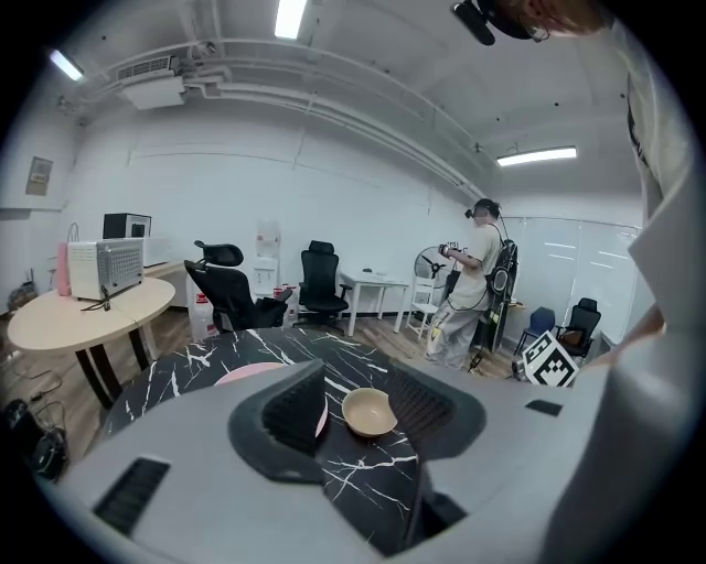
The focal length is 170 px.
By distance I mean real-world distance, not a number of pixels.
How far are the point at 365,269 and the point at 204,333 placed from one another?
2.16 m

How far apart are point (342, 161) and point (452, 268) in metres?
3.01

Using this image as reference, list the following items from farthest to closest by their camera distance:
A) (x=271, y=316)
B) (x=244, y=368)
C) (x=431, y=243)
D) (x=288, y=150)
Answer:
1. (x=431, y=243)
2. (x=288, y=150)
3. (x=271, y=316)
4. (x=244, y=368)

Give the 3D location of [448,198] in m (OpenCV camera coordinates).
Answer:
(2.031, -1.777, 3.074)

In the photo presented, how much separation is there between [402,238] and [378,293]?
1.02 metres

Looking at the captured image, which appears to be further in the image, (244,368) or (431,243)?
(431,243)

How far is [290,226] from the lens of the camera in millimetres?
1989

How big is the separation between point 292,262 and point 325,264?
0.43 metres

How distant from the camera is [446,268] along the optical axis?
3233mm

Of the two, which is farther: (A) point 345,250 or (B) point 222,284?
(A) point 345,250

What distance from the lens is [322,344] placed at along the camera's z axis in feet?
1.91

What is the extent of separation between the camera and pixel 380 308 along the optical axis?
9.106 ft

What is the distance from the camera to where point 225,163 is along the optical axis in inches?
58.89

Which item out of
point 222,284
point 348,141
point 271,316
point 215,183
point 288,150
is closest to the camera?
point 222,284

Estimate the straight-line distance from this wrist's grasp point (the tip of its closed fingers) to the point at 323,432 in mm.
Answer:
293

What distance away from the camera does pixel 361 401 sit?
1.074 ft

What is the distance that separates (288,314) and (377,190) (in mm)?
2228

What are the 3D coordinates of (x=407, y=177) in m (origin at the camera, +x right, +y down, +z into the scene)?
(0.948, -1.826, 2.575)

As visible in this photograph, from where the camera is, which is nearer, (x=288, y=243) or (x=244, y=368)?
(x=244, y=368)

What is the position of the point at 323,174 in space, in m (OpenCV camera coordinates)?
(-0.409, -1.464, 2.027)

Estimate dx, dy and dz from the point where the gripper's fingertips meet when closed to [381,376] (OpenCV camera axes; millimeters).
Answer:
(74, 231, 344)

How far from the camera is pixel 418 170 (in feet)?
8.70

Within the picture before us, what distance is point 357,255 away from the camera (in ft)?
8.03

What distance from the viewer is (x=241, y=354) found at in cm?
42.9

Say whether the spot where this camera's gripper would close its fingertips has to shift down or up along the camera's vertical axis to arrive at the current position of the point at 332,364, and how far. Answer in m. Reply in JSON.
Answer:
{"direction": "down", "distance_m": 0.204}

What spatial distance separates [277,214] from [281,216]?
62mm

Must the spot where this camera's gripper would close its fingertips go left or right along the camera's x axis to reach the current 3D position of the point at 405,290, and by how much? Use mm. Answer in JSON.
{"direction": "right", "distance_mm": 707}
